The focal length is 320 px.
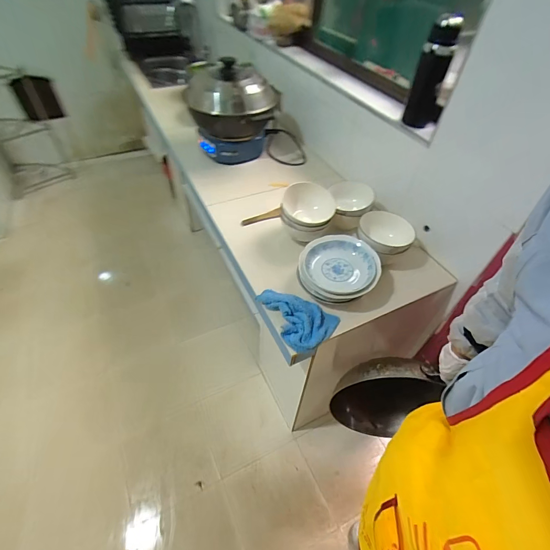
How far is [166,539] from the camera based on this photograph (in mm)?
1029

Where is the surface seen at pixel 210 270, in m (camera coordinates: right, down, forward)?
(-0.380, -0.026, 1.870)

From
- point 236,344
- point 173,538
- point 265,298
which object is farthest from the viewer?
point 236,344

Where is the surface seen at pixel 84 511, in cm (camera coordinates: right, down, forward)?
(-64.5, 80.0, 107.1)

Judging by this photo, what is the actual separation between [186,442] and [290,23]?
184.2 centimetres

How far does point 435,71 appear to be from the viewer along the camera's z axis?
0.86 metres

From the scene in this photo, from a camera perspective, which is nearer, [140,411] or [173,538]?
[173,538]

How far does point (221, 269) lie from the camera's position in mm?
1879

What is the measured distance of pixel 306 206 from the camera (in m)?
0.96

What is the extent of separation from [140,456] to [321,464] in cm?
67.5

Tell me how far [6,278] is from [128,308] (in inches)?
29.37

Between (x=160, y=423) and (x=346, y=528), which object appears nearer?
(x=346, y=528)

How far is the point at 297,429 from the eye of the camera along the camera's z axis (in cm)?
127.1

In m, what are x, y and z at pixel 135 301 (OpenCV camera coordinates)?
(-0.782, 0.149, 1.776)

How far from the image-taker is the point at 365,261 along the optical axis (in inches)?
32.38

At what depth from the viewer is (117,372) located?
1371mm

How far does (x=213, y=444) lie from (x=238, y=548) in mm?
325

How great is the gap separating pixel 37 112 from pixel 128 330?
1636 millimetres

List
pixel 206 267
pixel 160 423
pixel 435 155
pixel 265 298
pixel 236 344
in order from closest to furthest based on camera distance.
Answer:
1. pixel 265 298
2. pixel 435 155
3. pixel 160 423
4. pixel 236 344
5. pixel 206 267

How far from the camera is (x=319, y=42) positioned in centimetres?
129.7

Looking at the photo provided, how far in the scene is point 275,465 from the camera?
118.5 centimetres

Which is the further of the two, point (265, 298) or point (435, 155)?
point (435, 155)

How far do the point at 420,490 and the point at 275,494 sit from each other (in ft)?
3.13
